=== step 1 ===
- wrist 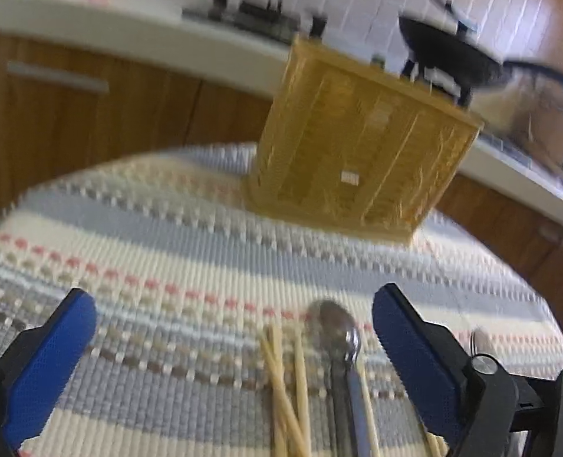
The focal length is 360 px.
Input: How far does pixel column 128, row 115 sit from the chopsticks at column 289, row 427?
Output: The actual distance between the chopsticks at column 289, row 427 and pixel column 128, row 115 is close to 0.379 meters.
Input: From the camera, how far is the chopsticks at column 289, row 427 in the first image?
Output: The depth of the chopsticks at column 289, row 427 in the first image is 0.169 meters.
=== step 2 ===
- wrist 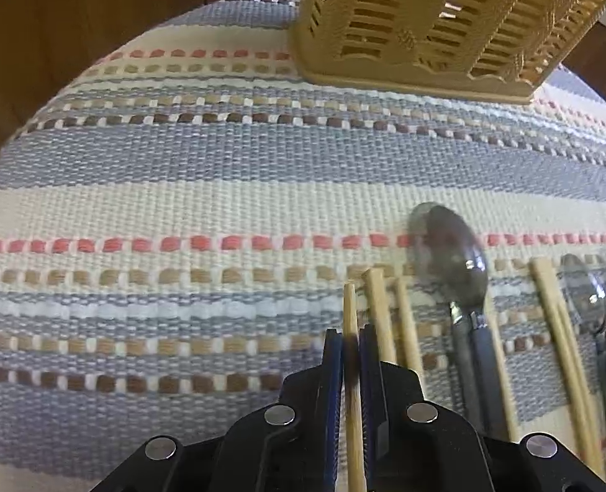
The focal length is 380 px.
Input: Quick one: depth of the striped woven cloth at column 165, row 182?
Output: The depth at the striped woven cloth at column 165, row 182 is 0.165 meters.
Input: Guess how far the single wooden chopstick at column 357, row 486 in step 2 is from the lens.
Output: The camera's distance to the single wooden chopstick at column 357, row 486 in step 2 comes out to 0.122 meters.
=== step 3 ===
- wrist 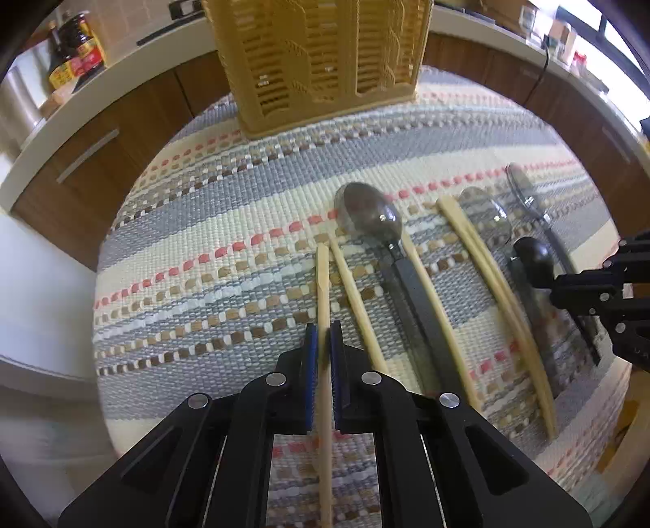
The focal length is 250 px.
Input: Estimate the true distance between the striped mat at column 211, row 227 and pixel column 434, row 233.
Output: Straight-line distance, the striped mat at column 211, row 227 to pixel column 434, row 233: 0.152 meters.
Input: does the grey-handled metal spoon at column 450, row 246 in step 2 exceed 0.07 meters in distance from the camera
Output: Yep.
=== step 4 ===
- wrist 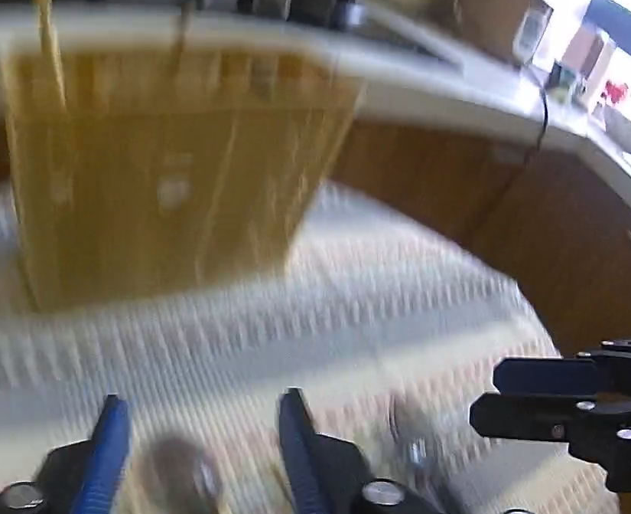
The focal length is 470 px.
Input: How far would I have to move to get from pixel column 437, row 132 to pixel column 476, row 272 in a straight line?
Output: The 3D distance between pixel column 437, row 132 and pixel column 476, row 272 comes to 0.237 meters.
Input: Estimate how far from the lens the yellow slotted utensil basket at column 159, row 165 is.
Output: The depth at the yellow slotted utensil basket at column 159, row 165 is 0.207 meters.
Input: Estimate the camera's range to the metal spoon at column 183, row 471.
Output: Relative to the camera, the metal spoon at column 183, row 471 sits at a depth of 0.211 meters.
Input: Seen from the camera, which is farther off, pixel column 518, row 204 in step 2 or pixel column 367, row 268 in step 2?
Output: Comparing how far pixel column 518, row 204 in step 2 and pixel column 367, row 268 in step 2 are from the camera, the farther is pixel column 518, row 204 in step 2.
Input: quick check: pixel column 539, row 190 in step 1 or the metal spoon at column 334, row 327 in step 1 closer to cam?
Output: In the comparison between pixel column 539, row 190 in step 1 and the metal spoon at column 334, row 327 in step 1, the closer to the camera is the metal spoon at column 334, row 327 in step 1.
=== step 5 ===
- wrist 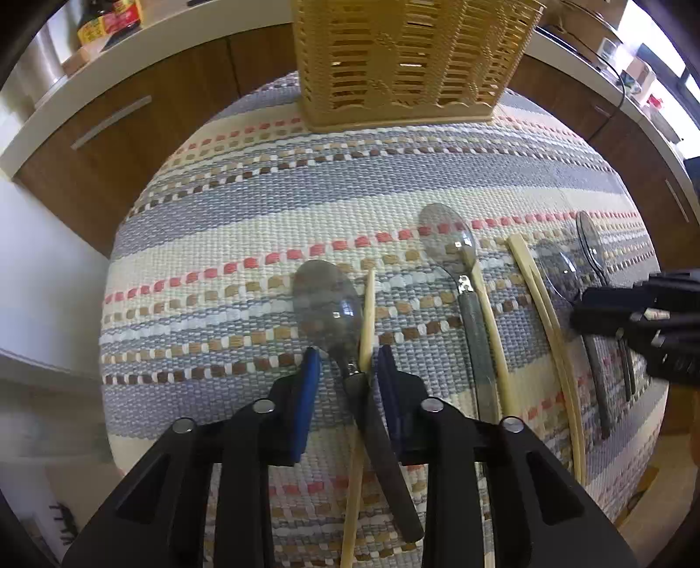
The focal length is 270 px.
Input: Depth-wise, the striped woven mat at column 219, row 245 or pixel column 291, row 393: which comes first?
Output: When the striped woven mat at column 219, row 245 and pixel column 291, row 393 are compared by distance to the camera, the closer is pixel column 291, row 393.
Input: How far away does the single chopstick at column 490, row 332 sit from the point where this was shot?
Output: Seen from the camera, the single chopstick at column 490, row 332 lies at a depth of 0.135 meters.
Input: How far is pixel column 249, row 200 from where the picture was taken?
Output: The camera is separated from pixel column 249, row 200 by 0.159 meters.
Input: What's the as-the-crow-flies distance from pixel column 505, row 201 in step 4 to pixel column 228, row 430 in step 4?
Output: A string stretched from pixel column 505, row 201 in step 4 to pixel column 228, row 430 in step 4 would measure 0.768 meters.
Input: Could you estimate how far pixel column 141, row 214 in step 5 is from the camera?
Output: In camera coordinates, pixel column 141, row 214 in step 5 has a depth of 0.154 meters.
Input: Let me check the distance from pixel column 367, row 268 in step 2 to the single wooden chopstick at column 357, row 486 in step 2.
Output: The actual distance between pixel column 367, row 268 in step 2 and the single wooden chopstick at column 357, row 486 in step 2 is close to 0.091 meters.
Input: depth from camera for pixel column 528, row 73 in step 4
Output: The camera sees pixel column 528, row 73 in step 4 at a depth of 1.061 meters.
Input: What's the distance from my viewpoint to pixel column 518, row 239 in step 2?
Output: The image puts pixel column 518, row 239 in step 2 at a depth of 0.185 meters.
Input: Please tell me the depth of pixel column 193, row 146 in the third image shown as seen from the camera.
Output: The z-distance from the camera to pixel column 193, row 146 in the third image shown is 0.197 meters.
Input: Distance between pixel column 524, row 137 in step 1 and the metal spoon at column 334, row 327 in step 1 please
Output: Pixel column 524, row 137 in step 1 and the metal spoon at column 334, row 327 in step 1 sit about 1.179 meters from each other.
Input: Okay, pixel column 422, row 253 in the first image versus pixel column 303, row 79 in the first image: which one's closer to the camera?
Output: Comparing pixel column 422, row 253 in the first image and pixel column 303, row 79 in the first image, the smaller distance from the camera belongs to pixel column 303, row 79 in the first image.
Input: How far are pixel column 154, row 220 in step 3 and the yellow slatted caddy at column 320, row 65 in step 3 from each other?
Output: The vector from pixel column 154, row 220 in step 3 to the yellow slatted caddy at column 320, row 65 in step 3 has a length of 0.182 meters.
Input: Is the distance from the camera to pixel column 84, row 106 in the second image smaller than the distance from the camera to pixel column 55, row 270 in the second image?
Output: Nope.
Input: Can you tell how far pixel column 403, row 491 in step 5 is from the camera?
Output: The z-distance from the camera to pixel column 403, row 491 in step 5 is 0.103 meters.
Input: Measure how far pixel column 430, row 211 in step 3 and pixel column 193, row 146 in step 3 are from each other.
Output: Taking depth into account, pixel column 430, row 211 in step 3 and pixel column 193, row 146 in step 3 are 0.218 meters apart.
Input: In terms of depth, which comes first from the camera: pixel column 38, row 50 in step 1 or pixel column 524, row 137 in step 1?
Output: Comparing pixel column 38, row 50 in step 1 and pixel column 524, row 137 in step 1, the smaller distance from the camera belongs to pixel column 38, row 50 in step 1.
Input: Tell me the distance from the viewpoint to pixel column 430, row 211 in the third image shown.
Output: The distance between the lens and pixel column 430, row 211 in the third image shown is 0.158 meters.
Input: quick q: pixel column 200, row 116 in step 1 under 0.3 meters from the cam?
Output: Nope.
